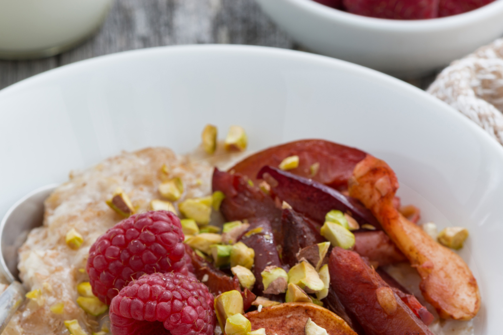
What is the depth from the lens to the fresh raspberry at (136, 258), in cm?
57.8
